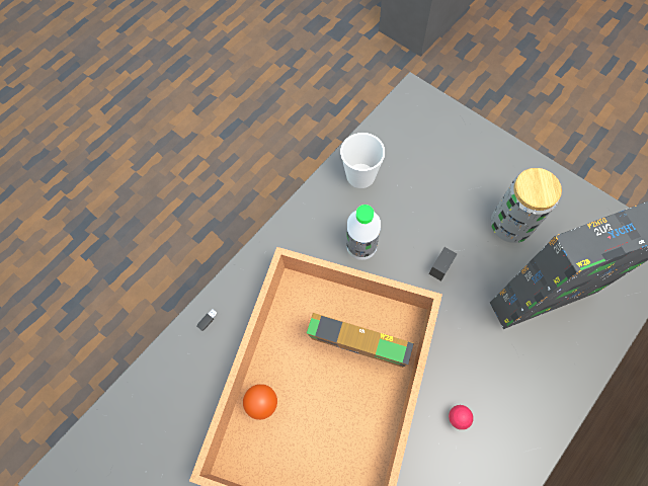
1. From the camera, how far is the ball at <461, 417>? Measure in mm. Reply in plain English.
Its depth is about 849 mm.
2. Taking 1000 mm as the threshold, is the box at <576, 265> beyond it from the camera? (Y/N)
N
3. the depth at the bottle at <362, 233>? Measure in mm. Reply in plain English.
It's 896 mm away.
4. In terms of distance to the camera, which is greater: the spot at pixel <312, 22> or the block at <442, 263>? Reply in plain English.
The spot at pixel <312, 22> is deeper.
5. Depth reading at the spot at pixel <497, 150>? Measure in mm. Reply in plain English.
The spot at pixel <497, 150> sits about 1082 mm away.
